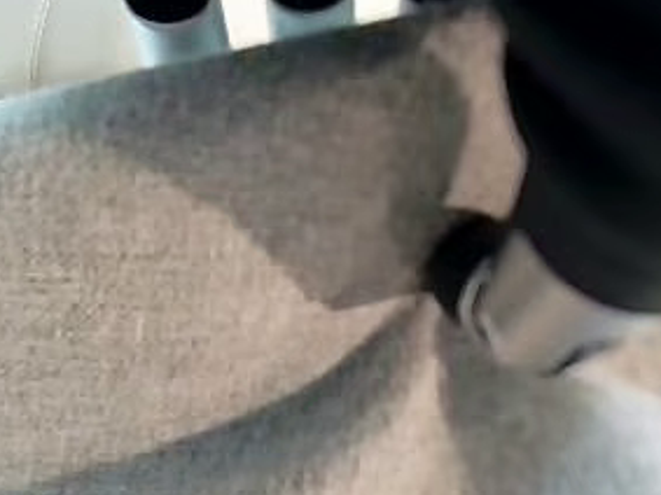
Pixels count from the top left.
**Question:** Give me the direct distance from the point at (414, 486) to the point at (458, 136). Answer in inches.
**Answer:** 2.1 in.

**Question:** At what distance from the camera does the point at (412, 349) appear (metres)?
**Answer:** 0.110 m.

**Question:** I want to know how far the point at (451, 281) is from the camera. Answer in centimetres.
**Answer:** 11.0 cm.

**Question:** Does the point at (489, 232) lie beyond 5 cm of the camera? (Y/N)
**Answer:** Y.

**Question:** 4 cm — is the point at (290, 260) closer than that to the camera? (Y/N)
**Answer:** N.

